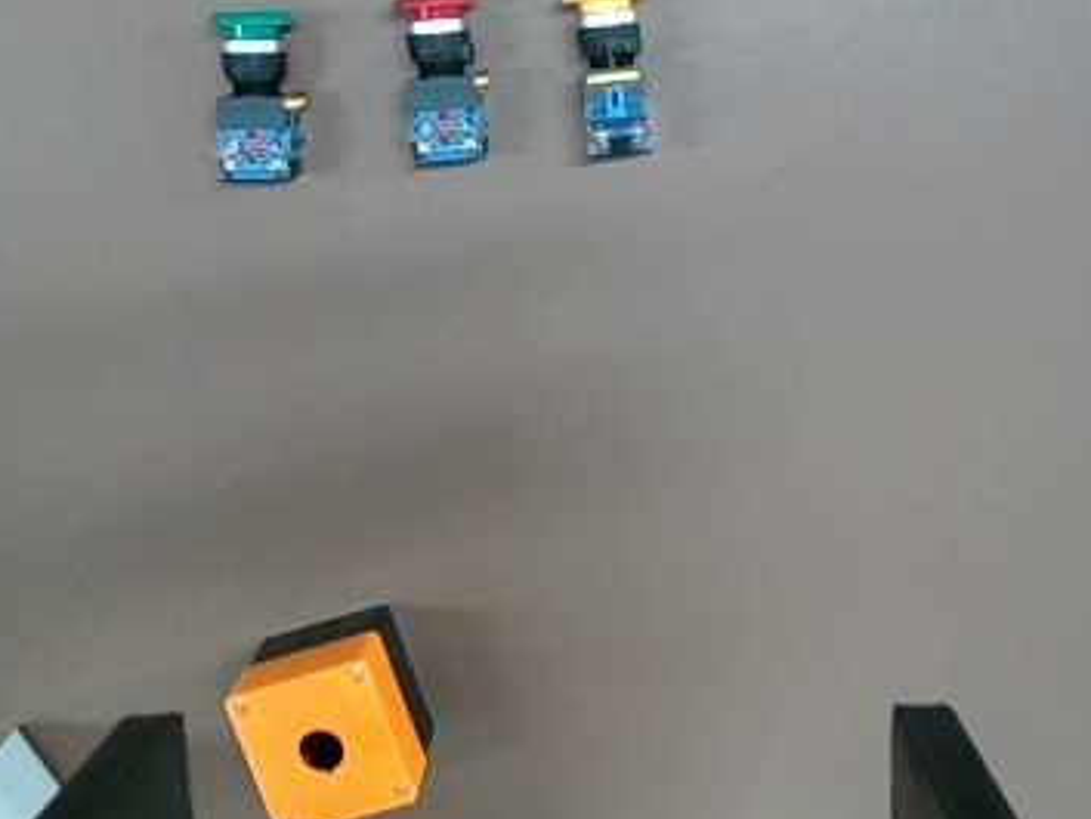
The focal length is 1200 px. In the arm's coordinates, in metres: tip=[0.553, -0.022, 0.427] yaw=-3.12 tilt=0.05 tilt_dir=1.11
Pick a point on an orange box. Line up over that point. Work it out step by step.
Orange box: pixel (326, 709)
Where the gripper would land: (610, 275)
Error right in the picture ≈ -0.136 m
Error up in the picture ≈ -0.198 m
Picture right, in the arm's axes = (cos(yaw), sin(yaw)) = (cos(-3.12), sin(-3.12)) = (-1.000, -0.022)
Picture up, in the arm's axes = (-sin(yaw), cos(yaw)) = (0.022, -1.000)
Move = error right × picture right + error up × picture up = -0.136 × (-1.000, -0.022) + (-0.198) × (0.022, -1.000) = (0.132, 0.201) m
Goal = tip + move = (0.553, -0.022) + (0.132, 0.201) = (0.685, 0.179) m
Length of the move = √(0.132² + 0.201²) = 0.240 m
Lined up before moving (within 0.02 m)? 0.240 ≥ 0.02, so no
